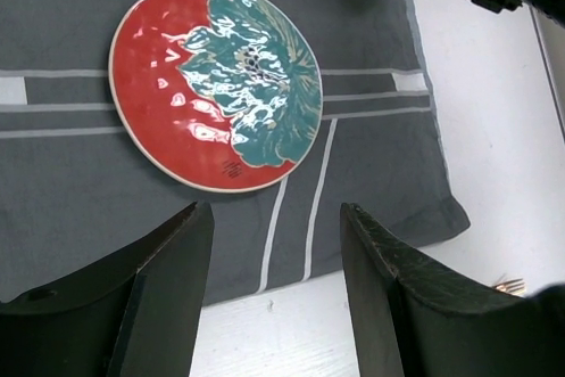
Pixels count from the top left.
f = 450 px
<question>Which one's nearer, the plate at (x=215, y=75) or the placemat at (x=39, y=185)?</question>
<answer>The placemat</answer>
